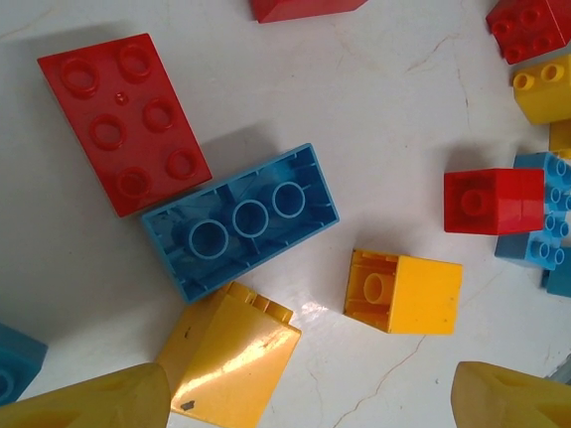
(1) If the yellow square lego at pixel (403, 291) and the yellow sloped lego at pixel (229, 356) are sorted by x with reverse=True, which ends up last, the yellow sloped lego at pixel (229, 356) or the yellow square lego at pixel (403, 291)?
Solution: the yellow sloped lego
(2) To keep a tool well away from the yellow square lego at pixel (403, 291), on which side of the yellow sloped lego at pixel (229, 356) should it wait, left or right in the image?
Solution: left
